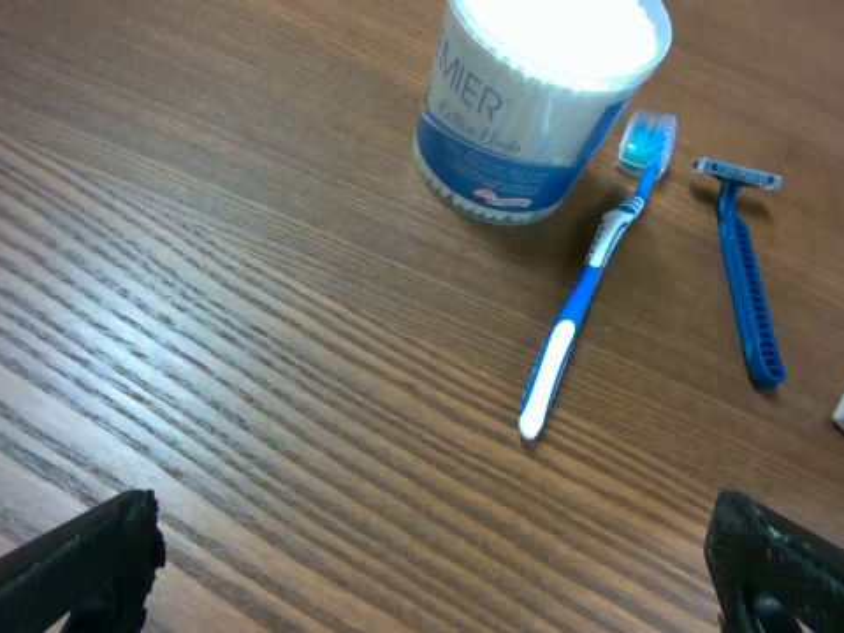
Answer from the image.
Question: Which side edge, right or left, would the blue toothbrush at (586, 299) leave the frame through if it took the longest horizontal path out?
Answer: left

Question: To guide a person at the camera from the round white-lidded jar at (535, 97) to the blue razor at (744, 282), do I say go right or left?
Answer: right

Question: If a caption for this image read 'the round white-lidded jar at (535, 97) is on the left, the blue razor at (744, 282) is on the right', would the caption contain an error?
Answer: no

